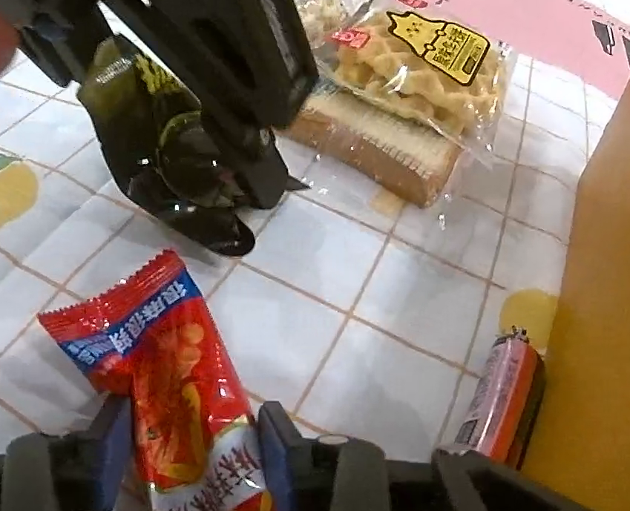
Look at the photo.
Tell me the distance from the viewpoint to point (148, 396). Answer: 0.126 m
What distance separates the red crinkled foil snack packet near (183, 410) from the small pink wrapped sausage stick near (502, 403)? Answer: 0.109 m
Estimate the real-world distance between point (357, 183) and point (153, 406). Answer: 0.156 m
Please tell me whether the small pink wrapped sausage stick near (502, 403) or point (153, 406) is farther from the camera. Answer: The small pink wrapped sausage stick near (502, 403)
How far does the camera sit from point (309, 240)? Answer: 0.229 m
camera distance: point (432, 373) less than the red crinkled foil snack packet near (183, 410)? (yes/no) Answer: No
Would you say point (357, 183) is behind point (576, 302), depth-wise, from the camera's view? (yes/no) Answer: Yes
